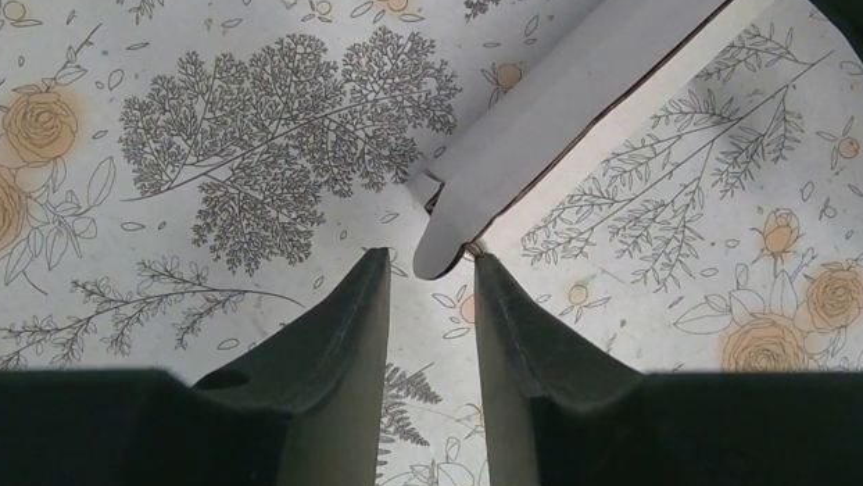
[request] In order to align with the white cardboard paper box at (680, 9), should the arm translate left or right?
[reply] right
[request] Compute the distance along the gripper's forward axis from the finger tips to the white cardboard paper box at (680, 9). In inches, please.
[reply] 2.1 inches
